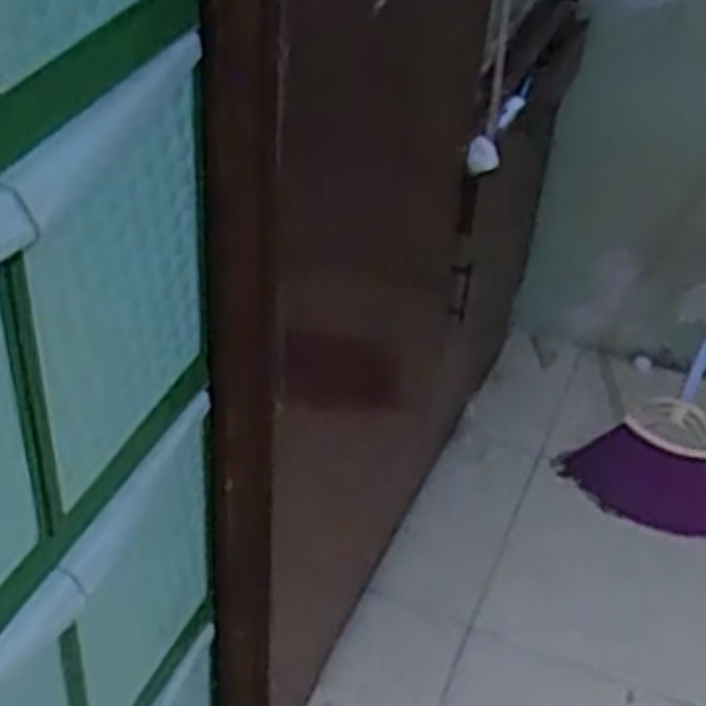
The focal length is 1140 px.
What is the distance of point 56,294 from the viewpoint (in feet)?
2.436

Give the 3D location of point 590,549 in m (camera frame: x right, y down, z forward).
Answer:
(0.379, 0.314, 1.833)

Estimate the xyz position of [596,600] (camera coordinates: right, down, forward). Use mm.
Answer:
(374, 381, 1764)

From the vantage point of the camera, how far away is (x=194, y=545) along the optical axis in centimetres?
109.1

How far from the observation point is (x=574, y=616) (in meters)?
1.741

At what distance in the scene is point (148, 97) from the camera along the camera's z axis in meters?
0.774

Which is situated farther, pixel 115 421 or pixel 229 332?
pixel 229 332

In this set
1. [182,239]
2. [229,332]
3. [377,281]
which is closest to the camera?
[182,239]

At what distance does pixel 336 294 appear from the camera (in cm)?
151.1

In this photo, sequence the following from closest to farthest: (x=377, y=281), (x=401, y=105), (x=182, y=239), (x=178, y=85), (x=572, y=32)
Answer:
(x=178, y=85), (x=182, y=239), (x=401, y=105), (x=377, y=281), (x=572, y=32)

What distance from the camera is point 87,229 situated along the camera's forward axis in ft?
2.448

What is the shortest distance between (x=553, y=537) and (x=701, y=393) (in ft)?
1.260

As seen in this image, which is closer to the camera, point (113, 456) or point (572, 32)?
point (113, 456)

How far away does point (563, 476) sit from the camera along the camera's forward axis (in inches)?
75.78

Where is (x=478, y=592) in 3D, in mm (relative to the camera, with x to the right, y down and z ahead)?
(191, 366, 1744)

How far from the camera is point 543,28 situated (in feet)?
5.392

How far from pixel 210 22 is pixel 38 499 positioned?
36.4cm

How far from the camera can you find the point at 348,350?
1.644 m

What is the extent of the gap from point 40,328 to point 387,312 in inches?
35.86

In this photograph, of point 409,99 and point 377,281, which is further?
point 377,281

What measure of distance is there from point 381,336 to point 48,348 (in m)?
0.920

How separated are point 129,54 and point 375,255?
0.745 m

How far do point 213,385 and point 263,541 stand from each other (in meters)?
0.253
